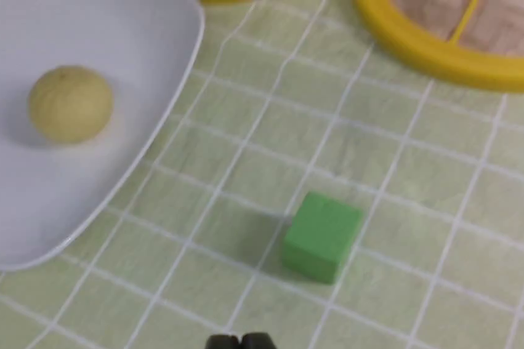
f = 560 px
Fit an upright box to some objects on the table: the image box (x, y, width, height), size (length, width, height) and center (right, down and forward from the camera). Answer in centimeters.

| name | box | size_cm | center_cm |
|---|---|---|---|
| green block | [281, 192, 81, 92] | [4.0, 3.5, 3.6] | [3.5, 4.1, 33.3] |

